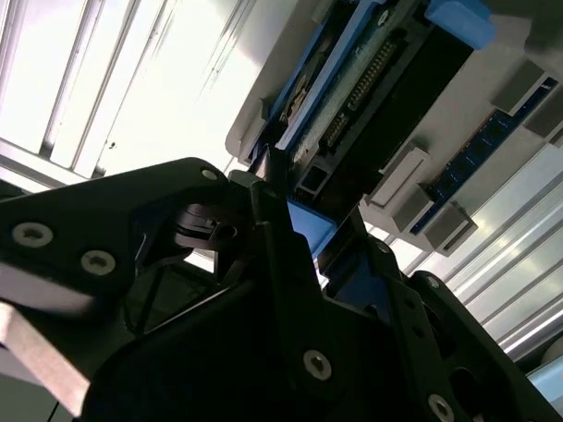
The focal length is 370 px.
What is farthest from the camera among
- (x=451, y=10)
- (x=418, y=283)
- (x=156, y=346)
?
(x=418, y=283)

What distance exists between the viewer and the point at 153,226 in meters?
0.09

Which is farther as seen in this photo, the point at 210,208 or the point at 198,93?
the point at 198,93

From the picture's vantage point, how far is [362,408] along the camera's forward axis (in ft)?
0.22

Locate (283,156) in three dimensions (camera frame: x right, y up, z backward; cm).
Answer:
(0.1, 2.1, -14.0)

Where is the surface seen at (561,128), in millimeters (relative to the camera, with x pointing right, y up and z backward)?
(190, 56, -247)

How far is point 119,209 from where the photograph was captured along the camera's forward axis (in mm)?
79

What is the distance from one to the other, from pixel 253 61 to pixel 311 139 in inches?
5.49

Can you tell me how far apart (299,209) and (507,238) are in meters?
0.29

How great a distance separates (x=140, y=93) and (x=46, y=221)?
0.698 feet

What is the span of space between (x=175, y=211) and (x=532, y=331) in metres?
0.45

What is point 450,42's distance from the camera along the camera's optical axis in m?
0.10

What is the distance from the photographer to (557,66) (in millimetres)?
113

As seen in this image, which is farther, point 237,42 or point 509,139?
point 509,139

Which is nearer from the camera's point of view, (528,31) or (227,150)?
(528,31)

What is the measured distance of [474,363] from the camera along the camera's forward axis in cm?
9.6

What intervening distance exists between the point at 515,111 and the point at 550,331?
293 millimetres

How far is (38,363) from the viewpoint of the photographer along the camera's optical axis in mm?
61

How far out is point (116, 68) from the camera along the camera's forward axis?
246 millimetres

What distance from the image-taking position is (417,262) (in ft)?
1.13

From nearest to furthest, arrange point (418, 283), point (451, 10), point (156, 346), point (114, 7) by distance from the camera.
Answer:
1. point (156, 346)
2. point (451, 10)
3. point (418, 283)
4. point (114, 7)

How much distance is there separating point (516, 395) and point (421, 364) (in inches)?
1.12

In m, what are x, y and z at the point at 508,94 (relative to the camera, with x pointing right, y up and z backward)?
(0.153, 0.078, -0.244)
